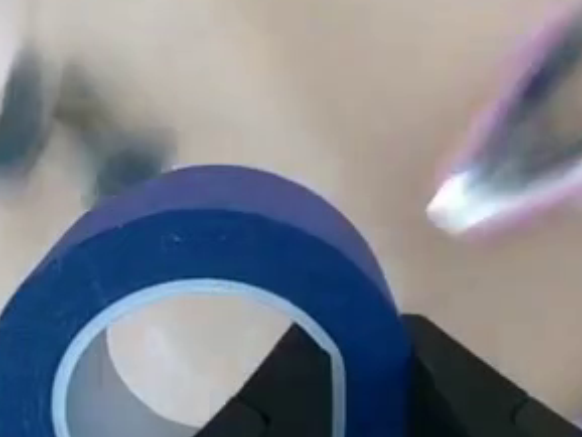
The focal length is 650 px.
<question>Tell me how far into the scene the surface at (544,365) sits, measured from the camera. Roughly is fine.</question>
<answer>18 cm</answer>
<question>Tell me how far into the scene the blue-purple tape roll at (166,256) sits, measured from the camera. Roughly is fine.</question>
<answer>9 cm</answer>
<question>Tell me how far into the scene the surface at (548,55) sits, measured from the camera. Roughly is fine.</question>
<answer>16 cm</answer>
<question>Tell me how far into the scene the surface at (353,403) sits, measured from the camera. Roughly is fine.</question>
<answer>9 cm</answer>
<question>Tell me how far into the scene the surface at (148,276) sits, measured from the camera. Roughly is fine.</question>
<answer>9 cm</answer>
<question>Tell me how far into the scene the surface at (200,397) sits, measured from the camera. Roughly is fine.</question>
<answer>22 cm</answer>
